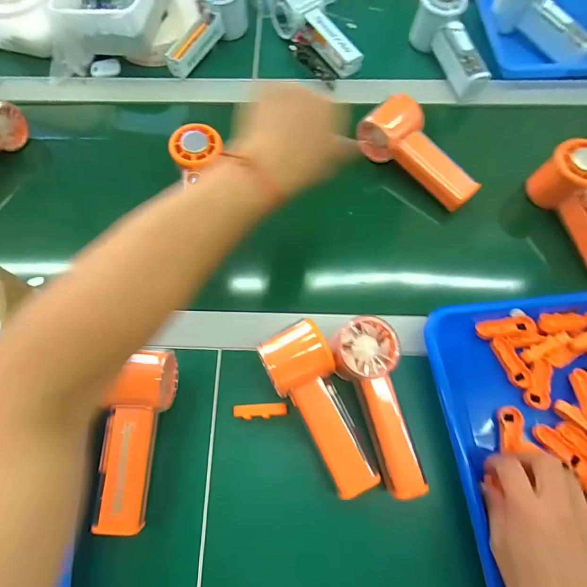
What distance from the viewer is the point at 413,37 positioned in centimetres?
52.5

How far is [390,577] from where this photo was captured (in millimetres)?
332

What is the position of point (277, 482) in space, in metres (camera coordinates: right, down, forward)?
(-0.018, 0.197, 0.367)

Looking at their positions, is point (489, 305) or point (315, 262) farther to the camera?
point (315, 262)

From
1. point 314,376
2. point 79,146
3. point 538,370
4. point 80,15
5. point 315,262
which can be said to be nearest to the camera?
point 314,376

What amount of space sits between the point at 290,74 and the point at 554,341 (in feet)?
1.577

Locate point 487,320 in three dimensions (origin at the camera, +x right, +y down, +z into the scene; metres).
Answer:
(0.199, 0.029, 0.378)

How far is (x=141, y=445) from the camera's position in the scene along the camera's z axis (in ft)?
1.008

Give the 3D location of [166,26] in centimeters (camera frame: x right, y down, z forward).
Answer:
(-17.5, -36.6, 49.6)

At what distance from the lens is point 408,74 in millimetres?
556

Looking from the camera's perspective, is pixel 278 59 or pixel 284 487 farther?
pixel 278 59

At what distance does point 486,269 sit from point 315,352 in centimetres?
58.8

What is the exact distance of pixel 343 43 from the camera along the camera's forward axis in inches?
19.35

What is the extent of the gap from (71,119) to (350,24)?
1.439 ft

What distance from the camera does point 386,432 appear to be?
309 mm

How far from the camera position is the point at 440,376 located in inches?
13.39

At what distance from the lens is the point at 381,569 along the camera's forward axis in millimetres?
337

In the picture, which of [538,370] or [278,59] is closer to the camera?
[538,370]

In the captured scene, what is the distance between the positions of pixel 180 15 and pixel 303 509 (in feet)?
2.107

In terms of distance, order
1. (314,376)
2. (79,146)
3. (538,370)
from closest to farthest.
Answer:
(314,376) < (538,370) < (79,146)

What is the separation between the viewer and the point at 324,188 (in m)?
0.880

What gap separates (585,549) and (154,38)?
69.0 centimetres

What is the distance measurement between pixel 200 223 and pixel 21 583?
181mm
